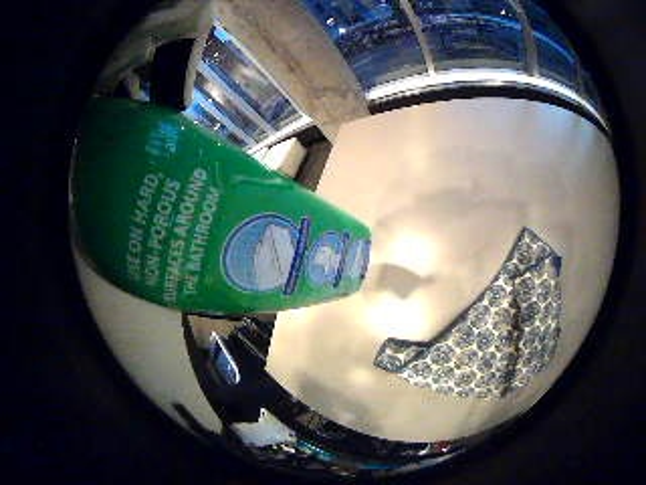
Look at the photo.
<question>Depth reading at pixel column 380, row 312? I need it in inches. Answer in a sentence.</question>
<answer>From the look of it, pixel column 380, row 312 is 9.4 inches from the camera.</answer>
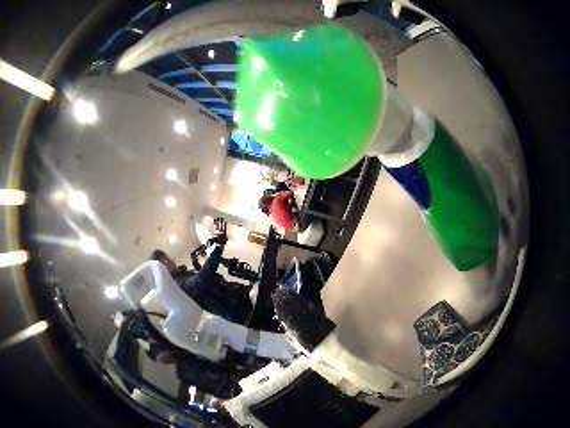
<question>Depth reading at pixel column 262, row 220? I need it in inches. Answer in a sentence.</question>
<answer>From the look of it, pixel column 262, row 220 is 263.6 inches from the camera.</answer>
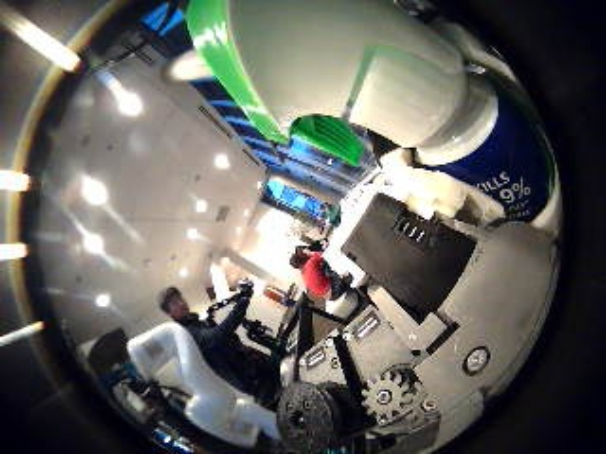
<question>Depth reading at pixel column 203, row 165? I need it in inches. Answer in a sentence.</question>
<answer>From the look of it, pixel column 203, row 165 is 129.2 inches from the camera.</answer>
